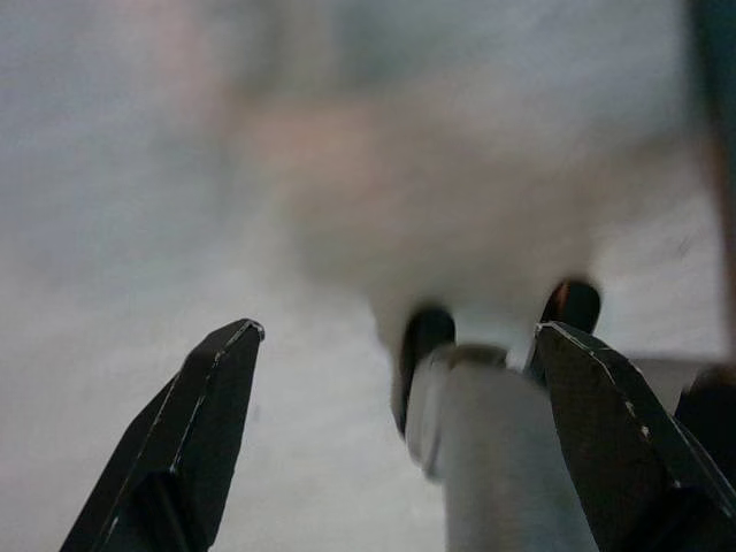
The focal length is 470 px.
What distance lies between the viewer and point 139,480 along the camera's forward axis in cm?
6.4

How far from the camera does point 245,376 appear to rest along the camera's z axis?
10.2 centimetres

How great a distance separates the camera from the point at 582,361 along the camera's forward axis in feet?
0.303

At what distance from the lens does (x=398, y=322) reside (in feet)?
1.927

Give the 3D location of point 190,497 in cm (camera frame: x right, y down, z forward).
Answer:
(-2.8, 3.5, 7.1)

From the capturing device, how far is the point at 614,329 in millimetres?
621

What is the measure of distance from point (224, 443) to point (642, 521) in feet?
0.231

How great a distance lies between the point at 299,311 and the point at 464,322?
210mm

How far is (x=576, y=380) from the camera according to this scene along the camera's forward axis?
9.4cm

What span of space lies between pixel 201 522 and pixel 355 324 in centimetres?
51.3

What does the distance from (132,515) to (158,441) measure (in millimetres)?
10

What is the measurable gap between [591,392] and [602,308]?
589mm

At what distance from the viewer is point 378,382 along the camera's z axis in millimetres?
604

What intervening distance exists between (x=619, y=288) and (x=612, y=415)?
605 mm

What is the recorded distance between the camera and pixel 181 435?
7.1 cm

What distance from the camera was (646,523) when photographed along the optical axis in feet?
0.229

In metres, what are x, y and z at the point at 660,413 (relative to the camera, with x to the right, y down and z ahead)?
(0.047, 0.023, 0.075)

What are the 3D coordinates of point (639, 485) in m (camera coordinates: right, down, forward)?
(0.042, 0.034, 0.072)
